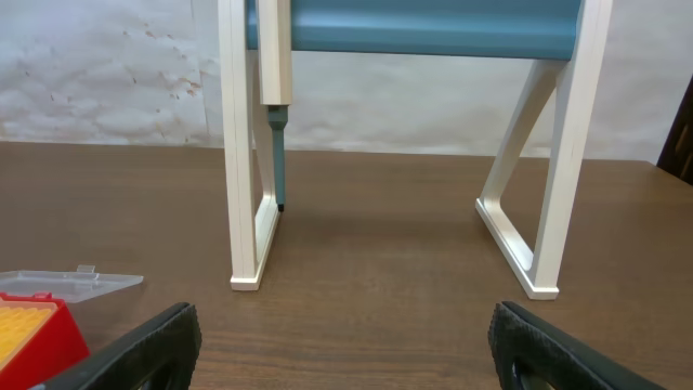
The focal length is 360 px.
Prompt: Tell me the x, y, z offset in cm from the gripper's fingertips to the pipette, along camera axes x right, y down, z forward.
Response: (-5.2, -11.2, 16.4)

